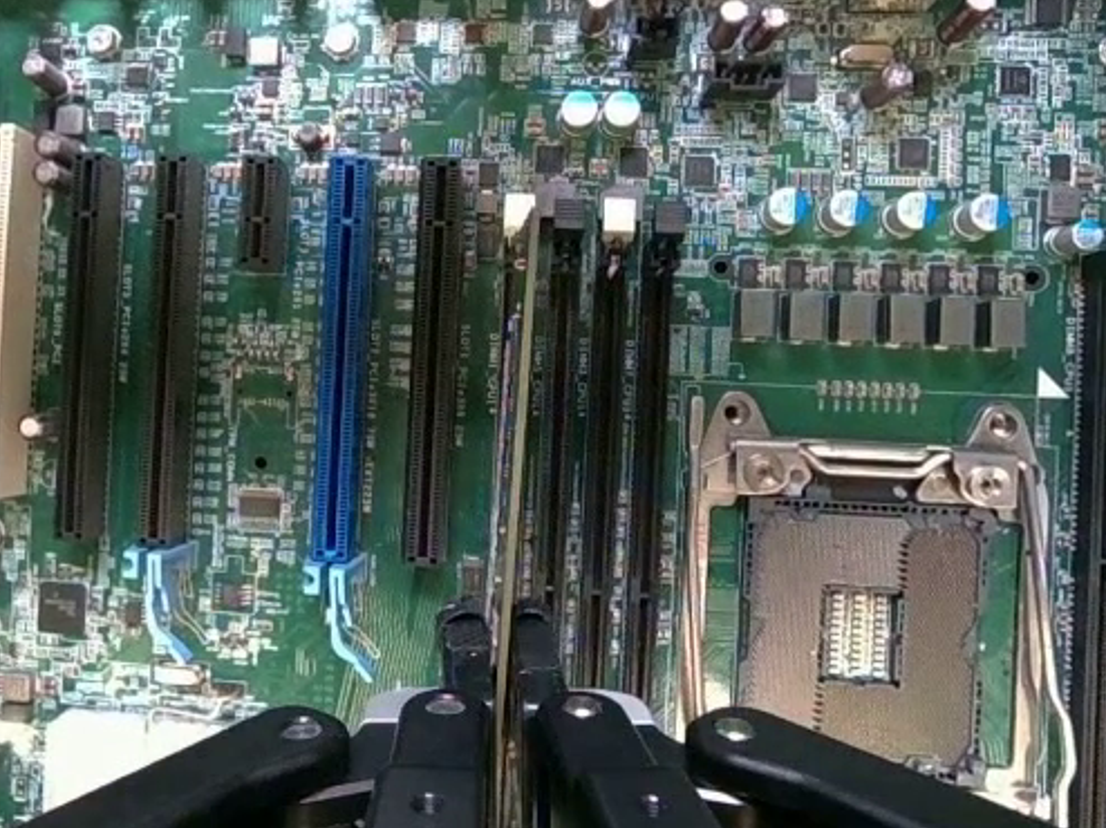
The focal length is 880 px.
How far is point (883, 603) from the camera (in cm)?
18.9
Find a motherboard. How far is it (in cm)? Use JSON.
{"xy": [260, 457], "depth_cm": 20.6}
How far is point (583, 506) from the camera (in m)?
0.196
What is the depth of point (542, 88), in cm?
20.1
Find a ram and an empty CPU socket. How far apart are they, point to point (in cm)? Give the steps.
Ram: pixel (516, 403), depth ≈ 19.0 cm
Empty CPU socket: pixel (865, 605), depth ≈ 19.0 cm
Offset across the image ≈ 8.8 cm
Depth offset = 19.0 - 19.0 = 0.0 cm
Distance = √(offset across the image² + depth offset²) = √(8.8² + 0.0²) = 8.8 cm
